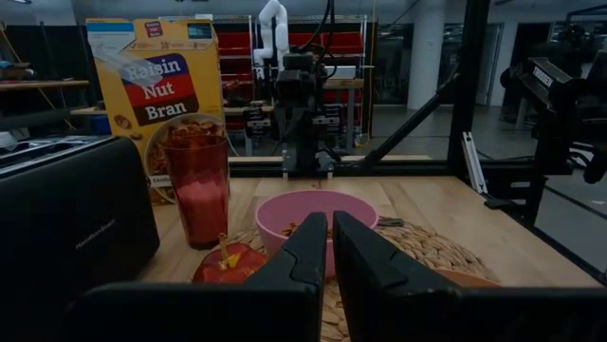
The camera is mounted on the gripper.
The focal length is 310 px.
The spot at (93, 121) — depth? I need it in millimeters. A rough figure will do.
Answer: 2993
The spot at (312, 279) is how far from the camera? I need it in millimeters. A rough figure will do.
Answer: 61
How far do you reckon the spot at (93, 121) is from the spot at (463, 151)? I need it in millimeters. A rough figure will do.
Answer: 3385
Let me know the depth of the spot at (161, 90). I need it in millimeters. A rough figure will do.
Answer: 531
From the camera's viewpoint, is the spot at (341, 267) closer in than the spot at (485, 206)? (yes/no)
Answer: Yes.
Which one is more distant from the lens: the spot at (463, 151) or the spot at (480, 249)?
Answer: spot at (463, 151)
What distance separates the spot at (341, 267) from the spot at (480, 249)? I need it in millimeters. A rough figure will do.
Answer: 440
